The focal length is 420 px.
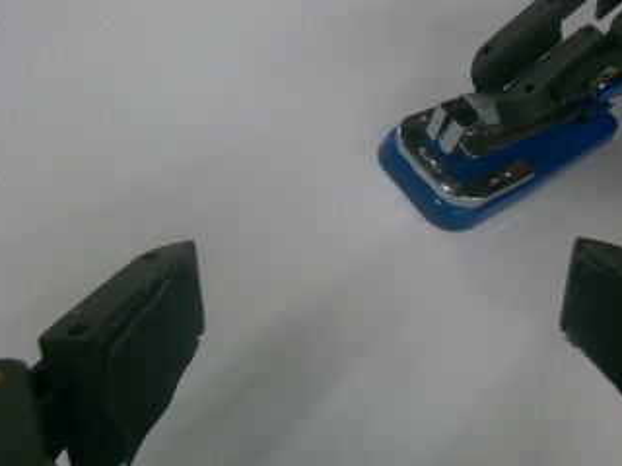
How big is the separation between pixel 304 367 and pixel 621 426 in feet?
0.37

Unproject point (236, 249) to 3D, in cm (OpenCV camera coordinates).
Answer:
(-2.8, 0.6, 16.4)

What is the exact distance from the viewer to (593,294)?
2.69 inches

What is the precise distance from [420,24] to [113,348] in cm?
27.2

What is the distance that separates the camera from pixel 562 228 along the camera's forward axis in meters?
0.18

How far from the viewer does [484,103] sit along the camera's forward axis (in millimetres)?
159

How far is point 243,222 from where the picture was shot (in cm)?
17.1

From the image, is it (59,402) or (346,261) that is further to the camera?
(346,261)

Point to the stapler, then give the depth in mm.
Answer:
[502,166], 179 mm

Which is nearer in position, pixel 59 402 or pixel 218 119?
pixel 59 402

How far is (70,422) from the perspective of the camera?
0.07 metres

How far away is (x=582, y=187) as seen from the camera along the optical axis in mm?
201

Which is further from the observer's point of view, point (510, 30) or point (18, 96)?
point (18, 96)

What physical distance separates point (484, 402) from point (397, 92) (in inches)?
6.33

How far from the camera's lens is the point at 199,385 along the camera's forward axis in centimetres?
13.6

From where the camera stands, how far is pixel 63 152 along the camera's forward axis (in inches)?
7.16

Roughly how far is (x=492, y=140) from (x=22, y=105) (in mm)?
205

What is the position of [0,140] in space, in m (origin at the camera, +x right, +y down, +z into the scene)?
(-0.128, -0.038, 0.182)
